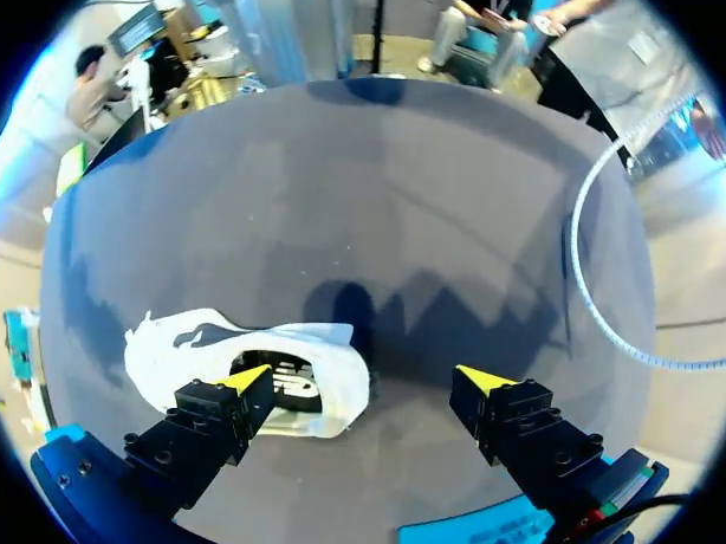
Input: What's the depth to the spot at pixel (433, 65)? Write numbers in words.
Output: forty-seven inches
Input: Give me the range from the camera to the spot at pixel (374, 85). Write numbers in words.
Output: twelve inches
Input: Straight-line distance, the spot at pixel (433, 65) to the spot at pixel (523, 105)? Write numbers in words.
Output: fifty-six inches
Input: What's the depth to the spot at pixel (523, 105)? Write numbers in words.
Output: twelve inches
